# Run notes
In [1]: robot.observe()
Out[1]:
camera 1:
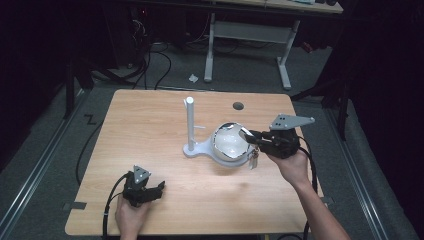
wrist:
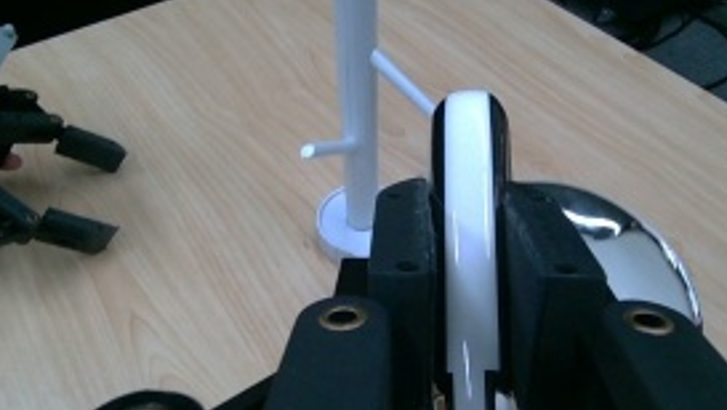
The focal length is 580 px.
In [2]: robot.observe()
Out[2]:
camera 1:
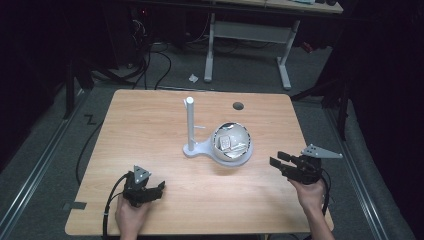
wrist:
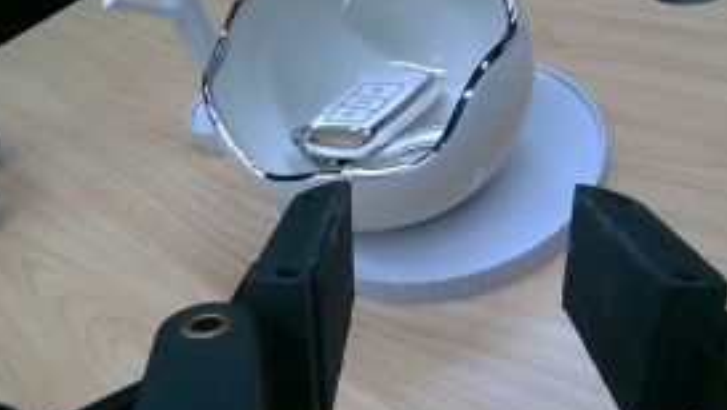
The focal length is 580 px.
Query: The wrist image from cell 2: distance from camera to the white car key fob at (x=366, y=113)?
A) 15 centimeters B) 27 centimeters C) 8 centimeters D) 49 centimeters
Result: B) 27 centimeters
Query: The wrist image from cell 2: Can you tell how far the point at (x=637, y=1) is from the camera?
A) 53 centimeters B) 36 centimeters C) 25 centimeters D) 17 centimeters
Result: B) 36 centimeters
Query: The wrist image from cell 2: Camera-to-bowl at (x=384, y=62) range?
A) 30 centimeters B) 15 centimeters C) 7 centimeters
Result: A) 30 centimeters
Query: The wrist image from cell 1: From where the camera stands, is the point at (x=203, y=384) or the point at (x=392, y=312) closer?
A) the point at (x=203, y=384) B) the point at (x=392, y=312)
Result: B) the point at (x=392, y=312)
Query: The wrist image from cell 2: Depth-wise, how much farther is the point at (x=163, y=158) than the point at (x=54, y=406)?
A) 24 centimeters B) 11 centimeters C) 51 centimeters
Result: B) 11 centimeters
